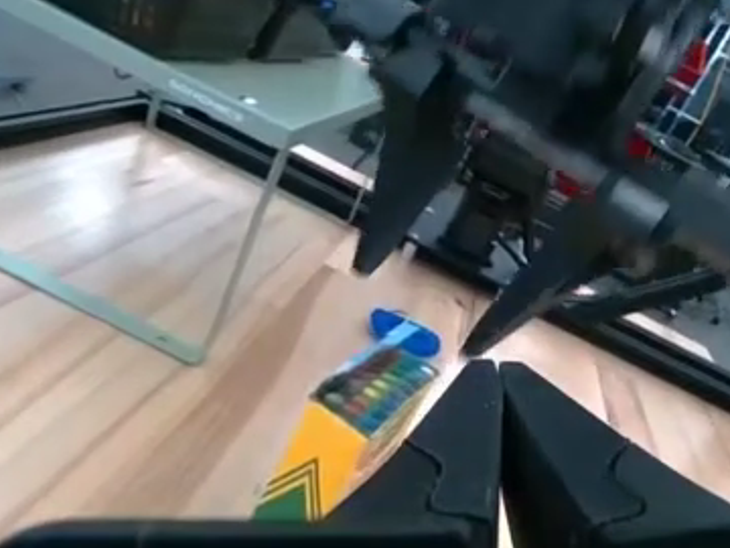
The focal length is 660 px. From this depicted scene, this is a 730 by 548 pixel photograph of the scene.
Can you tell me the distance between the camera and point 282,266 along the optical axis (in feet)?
1.791

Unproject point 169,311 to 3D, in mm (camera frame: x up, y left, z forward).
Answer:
(-24, 122, 431)

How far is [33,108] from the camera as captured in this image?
569mm

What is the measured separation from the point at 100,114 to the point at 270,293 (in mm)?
276

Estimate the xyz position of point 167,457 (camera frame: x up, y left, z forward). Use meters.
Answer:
(-0.088, 0.094, 0.326)

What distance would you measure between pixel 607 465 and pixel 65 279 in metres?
0.408

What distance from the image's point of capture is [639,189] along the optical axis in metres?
0.201

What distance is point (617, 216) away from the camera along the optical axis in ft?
0.661

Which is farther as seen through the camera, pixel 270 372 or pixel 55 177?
pixel 55 177

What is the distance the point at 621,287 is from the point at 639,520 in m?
0.673

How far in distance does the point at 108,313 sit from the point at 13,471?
0.130 m

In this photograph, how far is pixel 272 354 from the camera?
43.4 cm

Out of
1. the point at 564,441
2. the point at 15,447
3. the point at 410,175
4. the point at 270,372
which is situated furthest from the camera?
the point at 270,372

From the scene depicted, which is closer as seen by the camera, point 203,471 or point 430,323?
point 203,471

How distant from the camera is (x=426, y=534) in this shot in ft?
0.114

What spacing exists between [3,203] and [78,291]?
0.104 metres

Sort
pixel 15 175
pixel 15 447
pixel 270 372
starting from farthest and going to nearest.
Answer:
pixel 15 175
pixel 270 372
pixel 15 447

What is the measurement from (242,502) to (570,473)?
0.915 ft

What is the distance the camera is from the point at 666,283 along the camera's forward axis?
25.36 inches

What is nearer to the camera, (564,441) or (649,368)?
(564,441)

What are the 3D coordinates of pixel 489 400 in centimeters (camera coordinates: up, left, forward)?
(-1.7, -1.7, 8.6)

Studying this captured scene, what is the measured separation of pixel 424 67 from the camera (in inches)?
9.43

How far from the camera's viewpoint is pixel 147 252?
482 mm
